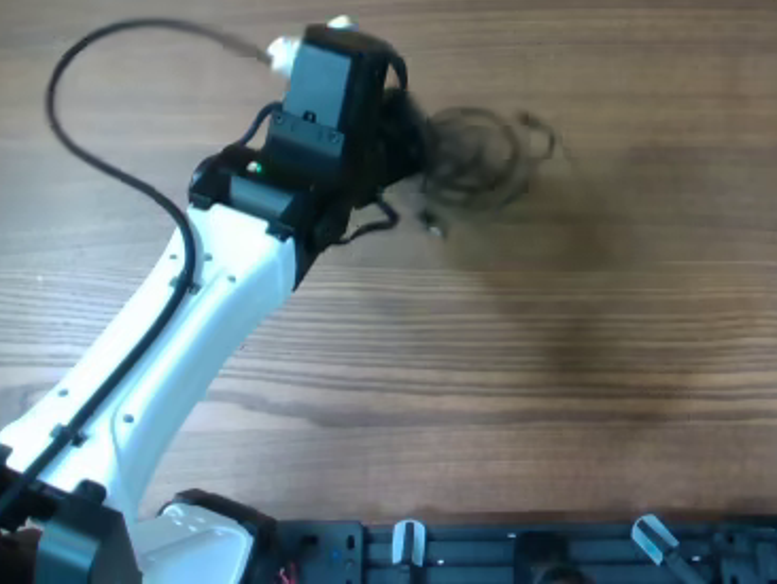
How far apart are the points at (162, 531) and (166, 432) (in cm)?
15.7
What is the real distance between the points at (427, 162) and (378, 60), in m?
0.12
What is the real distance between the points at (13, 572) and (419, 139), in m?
0.38
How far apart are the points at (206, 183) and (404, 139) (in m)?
0.20
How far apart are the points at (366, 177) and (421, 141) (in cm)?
6.9
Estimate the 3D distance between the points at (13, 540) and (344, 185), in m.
0.26
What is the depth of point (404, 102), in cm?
71.1
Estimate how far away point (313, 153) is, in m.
0.60
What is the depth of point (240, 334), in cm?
53.0
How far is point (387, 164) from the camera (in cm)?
69.8
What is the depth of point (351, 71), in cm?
59.4
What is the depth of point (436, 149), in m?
0.72
